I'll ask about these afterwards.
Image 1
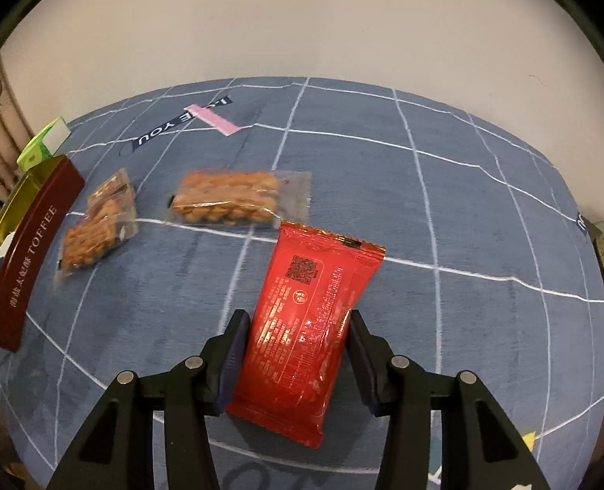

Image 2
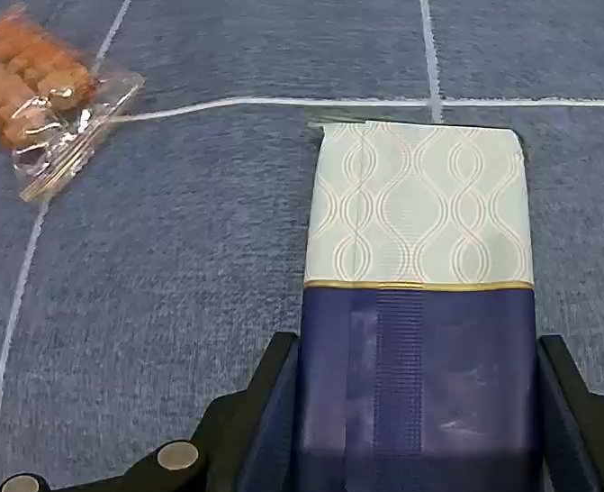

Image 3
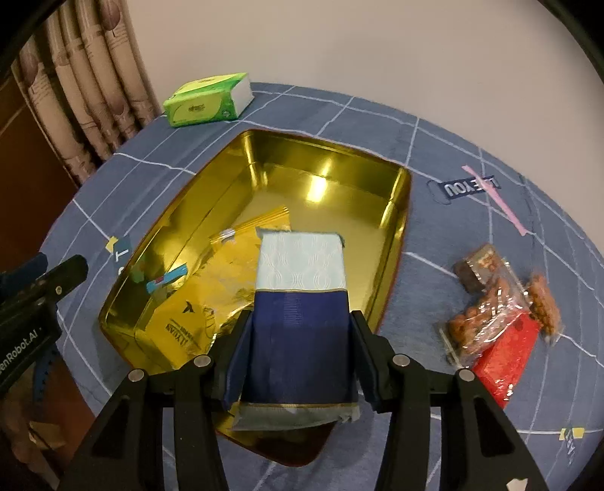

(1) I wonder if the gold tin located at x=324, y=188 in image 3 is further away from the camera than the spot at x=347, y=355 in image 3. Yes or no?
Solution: yes
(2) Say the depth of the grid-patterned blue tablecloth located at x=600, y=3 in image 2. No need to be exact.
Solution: 7 inches
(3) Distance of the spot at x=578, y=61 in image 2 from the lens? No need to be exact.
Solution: 6 inches
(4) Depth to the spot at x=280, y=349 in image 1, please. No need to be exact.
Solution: 4 inches
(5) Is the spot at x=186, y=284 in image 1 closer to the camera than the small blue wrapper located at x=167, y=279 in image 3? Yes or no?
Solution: yes
